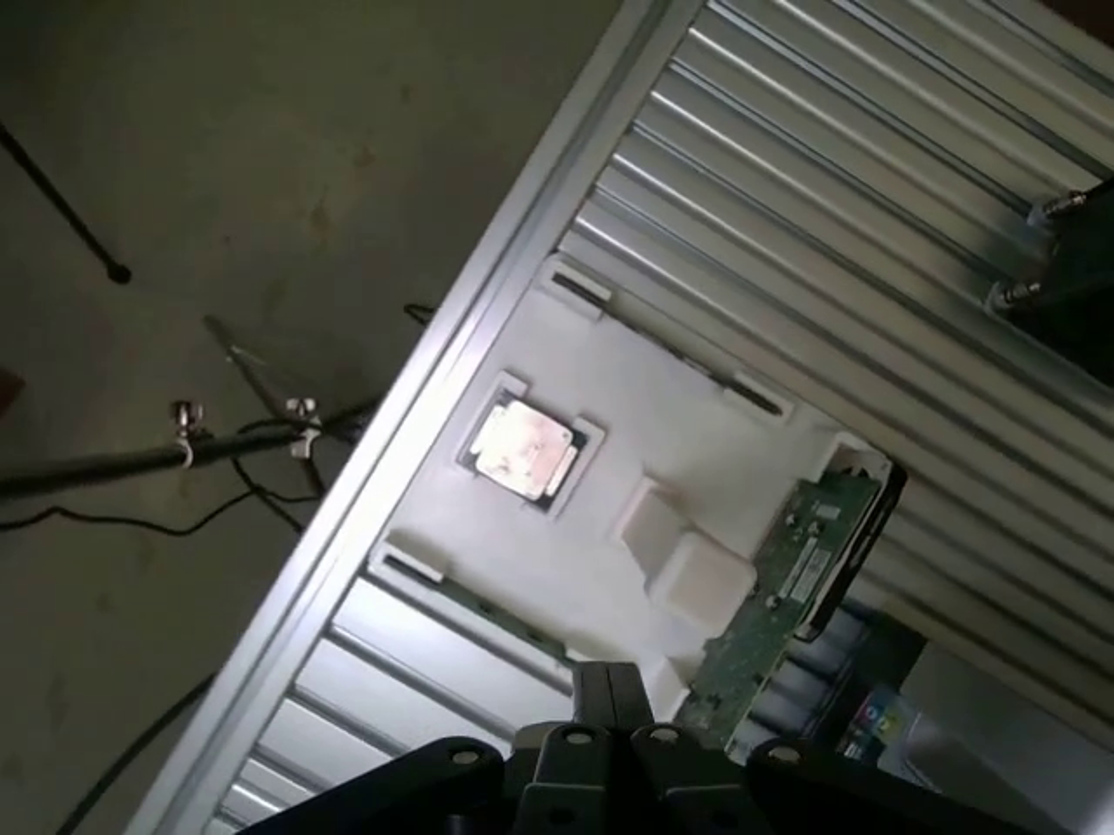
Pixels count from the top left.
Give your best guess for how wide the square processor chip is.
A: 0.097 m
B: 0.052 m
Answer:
B: 0.052 m
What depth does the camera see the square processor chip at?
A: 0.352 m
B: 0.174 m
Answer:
A: 0.352 m
